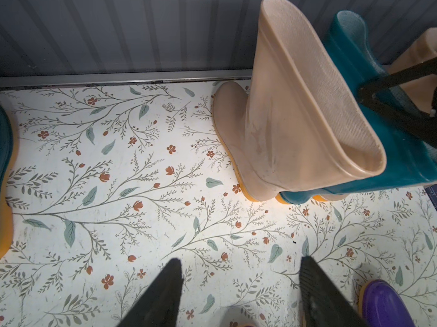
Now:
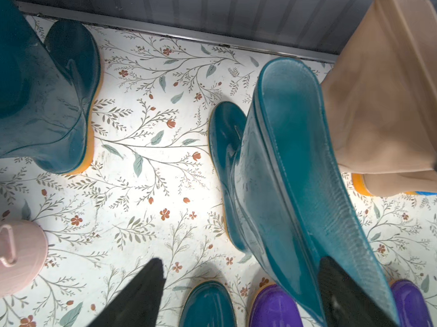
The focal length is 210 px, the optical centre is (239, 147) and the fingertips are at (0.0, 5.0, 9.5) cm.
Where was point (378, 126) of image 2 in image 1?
[290, 145]
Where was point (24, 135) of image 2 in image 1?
out of view
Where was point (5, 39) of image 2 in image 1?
out of view
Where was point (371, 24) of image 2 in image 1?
[261, 50]
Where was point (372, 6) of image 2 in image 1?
[259, 31]
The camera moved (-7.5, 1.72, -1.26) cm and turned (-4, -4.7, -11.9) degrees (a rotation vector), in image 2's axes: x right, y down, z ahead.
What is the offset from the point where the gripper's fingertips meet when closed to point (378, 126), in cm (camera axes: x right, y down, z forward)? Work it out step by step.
Match in image 1: (290, 145)
Lens distortion: small
With the camera's turn undone = (290, 145) rotated by (4, 4.7, 11.9) degrees = (309, 143)
Parallax in x = 309 - 378 = -69 px
Pixels from centre = 309 - 239 = 70 px
Depth = (focal length · move right - pixels from centre · move ahead) / parallax = (210 · (-7.5) - 70 · (-1.26)) / (-69) = (-1575 - (-88.2)) / (-69) = -1486.8 / (-69) = 21.5 cm
Right of the camera ≈ 14.2 cm
Down from the camera ≈ -2.0 cm
From the fingertips = (right, down, depth) - fingertips = (14.2, -2.0, 21.5) - (0.0, 5.0, 9.5) = (14.2, -7.0, 12.0) cm
Between the fingers? no
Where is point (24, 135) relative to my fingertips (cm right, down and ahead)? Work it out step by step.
Match in image 1: out of view, so can't triangulate
Estimated depth ≈ 20.4 cm
Right of the camera = (x - centre x) · depth / focal length = (24 - 239) · 20.4 / 210 = -20.9 cm
Down from the camera = (y - centre y) · depth / focal length = (135 - 147) · 20.4 / 210 = -1.2 cm
From the fingertips = (right, down, depth) - fingertips = (-20.9, -1.2, 20.4) - (0.0, 5.0, 9.5) = (-20.9, -6.2, 10.9) cm
Between the fingers? no
